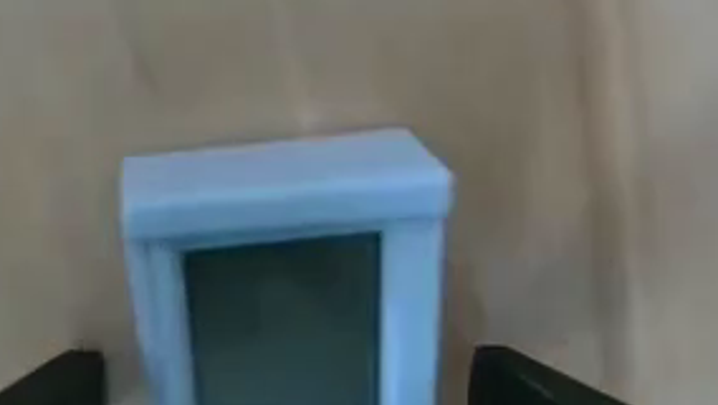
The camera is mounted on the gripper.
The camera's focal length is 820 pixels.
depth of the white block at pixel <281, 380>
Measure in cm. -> 9.9 cm
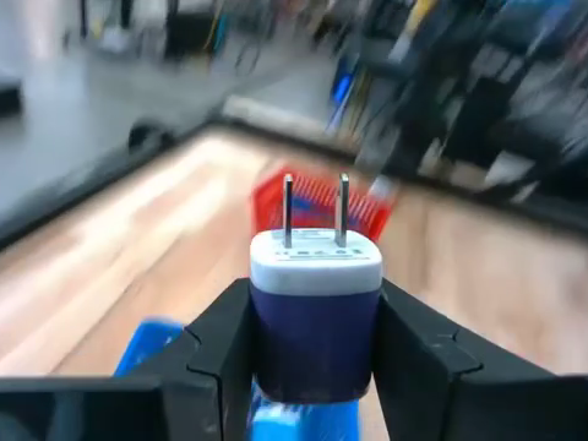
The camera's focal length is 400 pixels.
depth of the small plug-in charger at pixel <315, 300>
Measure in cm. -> 8.5 cm
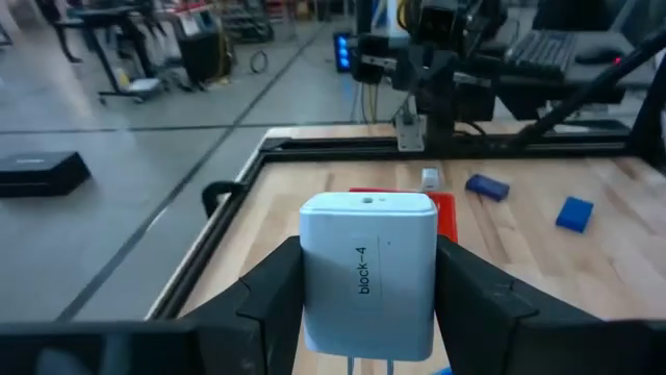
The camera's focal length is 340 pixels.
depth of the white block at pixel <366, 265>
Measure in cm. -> 9.0 cm
